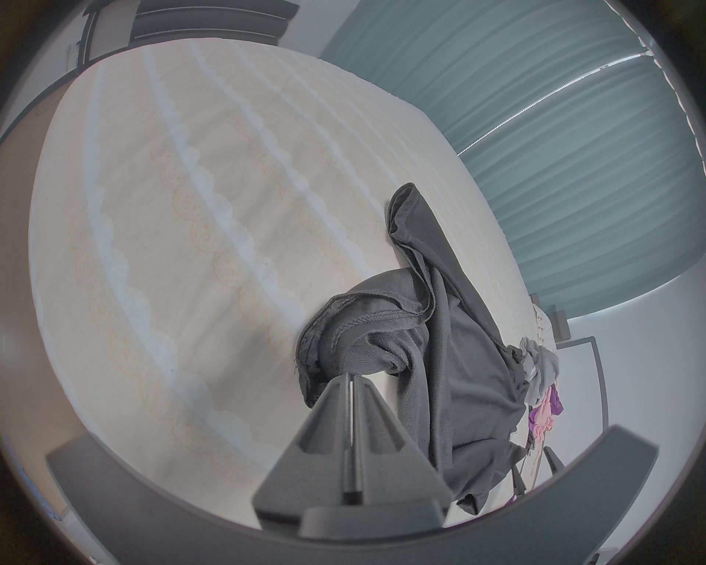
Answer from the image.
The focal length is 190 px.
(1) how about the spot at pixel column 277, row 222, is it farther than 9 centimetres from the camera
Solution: yes
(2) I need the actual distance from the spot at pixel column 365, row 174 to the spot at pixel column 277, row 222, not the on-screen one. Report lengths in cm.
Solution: 14.3 centimetres
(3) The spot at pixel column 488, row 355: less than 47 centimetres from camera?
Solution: yes
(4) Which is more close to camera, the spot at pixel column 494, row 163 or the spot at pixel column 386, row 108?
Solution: the spot at pixel column 386, row 108
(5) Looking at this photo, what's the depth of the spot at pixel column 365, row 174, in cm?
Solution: 21.8 centimetres
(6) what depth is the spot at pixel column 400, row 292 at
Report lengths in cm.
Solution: 16.2 centimetres
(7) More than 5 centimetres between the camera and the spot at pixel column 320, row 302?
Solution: yes
